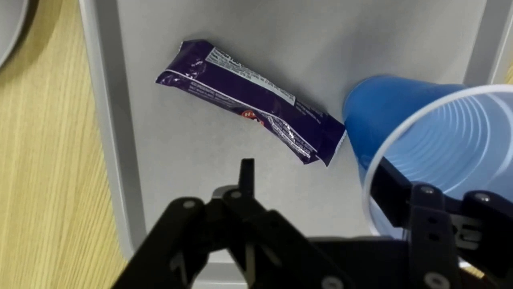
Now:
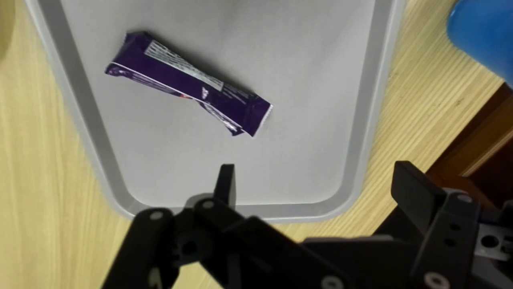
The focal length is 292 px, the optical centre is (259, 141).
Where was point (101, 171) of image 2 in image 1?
[123, 208]
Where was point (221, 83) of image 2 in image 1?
[293, 97]
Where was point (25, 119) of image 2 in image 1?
[42, 137]
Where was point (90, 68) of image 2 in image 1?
[134, 78]
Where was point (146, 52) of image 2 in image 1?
[207, 58]
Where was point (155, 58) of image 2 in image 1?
[217, 65]
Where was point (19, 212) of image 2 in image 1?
[7, 260]
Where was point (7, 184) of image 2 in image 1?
[1, 222]
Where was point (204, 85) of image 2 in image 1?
[275, 97]
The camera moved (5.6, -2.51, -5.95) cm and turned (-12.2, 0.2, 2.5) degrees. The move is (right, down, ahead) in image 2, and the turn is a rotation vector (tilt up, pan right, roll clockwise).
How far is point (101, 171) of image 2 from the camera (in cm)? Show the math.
Match in image 1: (123, 208)
Lens distortion: small
Corrected for the turn = (123, 208) rotated by (12.2, -0.2, -2.5) degrees = (127, 150)
Disparity in x = 127 − 101 = 26 px
Pixels from centre = 127 − 259 = -132 px
Depth = (focal length × move right − pixels from centre × move ahead) / disparity = (292 × 5.6 − (-132) × (-5.95)) / 26 = (1635.2 − 785.4) / 26 = 849.8 / 26 = 32.7 cm
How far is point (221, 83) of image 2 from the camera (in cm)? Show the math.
Match in image 1: (293, 97)
Lens distortion: small
Corrected for the turn = (293, 97) rotated by (12.2, -0.2, -2.5) degrees = (290, 29)
Disparity in x = 290 − 221 = 69 px
Pixels from centre = 290 − 259 = 31 px
Depth = (focal length × move right − pixels from centre × move ahead) / disparity = (292 × 5.6 − 31 × (-5.95)) / 69 = (1635.2 − (-184.45)) / 69 = 1819.65 / 69 = 26.4 cm
